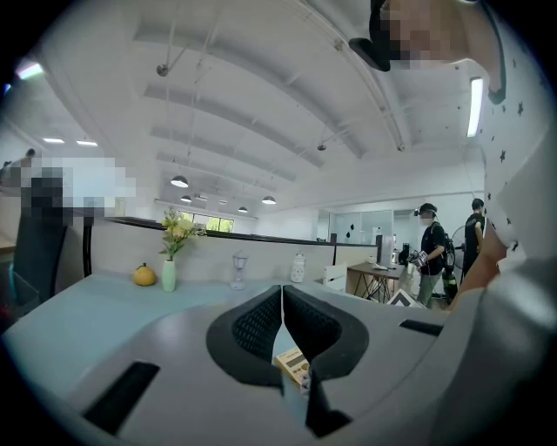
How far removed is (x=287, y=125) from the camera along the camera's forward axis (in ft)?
9.04

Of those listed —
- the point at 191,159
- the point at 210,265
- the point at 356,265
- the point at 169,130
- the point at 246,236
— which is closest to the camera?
the point at 210,265

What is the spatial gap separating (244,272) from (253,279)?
73mm

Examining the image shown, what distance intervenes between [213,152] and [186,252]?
4.04 metres

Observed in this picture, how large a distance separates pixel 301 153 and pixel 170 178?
5.09 meters

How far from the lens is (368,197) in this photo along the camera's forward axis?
3.30 m

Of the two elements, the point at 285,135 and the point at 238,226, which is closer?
the point at 285,135

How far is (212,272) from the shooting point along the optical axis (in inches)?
23.94

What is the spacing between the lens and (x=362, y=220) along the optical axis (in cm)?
435.9

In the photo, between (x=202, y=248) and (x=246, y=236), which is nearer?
(x=202, y=248)

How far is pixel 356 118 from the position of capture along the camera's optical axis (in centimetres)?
207.7

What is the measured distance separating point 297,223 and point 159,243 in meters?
4.79

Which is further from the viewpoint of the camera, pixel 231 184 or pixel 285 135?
pixel 231 184

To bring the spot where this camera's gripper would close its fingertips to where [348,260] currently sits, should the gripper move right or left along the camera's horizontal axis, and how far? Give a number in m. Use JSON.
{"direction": "right", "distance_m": 0.821}

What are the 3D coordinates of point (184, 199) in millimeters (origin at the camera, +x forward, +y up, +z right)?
(4729, 960, -3933)

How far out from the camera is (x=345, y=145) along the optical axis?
2.75 meters

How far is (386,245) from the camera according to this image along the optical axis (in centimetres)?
357.1

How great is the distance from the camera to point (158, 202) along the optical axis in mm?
4085

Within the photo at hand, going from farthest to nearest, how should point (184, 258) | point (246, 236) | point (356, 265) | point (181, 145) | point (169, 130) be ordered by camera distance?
point (181, 145)
point (169, 130)
point (356, 265)
point (246, 236)
point (184, 258)

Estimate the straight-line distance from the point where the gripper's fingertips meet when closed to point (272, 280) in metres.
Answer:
0.73

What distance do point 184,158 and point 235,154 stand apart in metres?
1.87

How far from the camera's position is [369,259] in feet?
5.83

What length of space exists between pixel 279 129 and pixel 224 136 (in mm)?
1537

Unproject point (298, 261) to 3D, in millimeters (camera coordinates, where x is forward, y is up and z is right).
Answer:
(782, -243, 123)

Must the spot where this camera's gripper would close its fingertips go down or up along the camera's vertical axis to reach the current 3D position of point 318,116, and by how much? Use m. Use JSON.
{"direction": "up", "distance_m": 2.162}

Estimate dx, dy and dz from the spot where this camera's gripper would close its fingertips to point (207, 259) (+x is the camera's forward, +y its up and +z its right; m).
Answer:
(0.488, -0.132, -0.365)

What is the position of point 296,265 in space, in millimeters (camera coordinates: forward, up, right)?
(781, -265, 107)
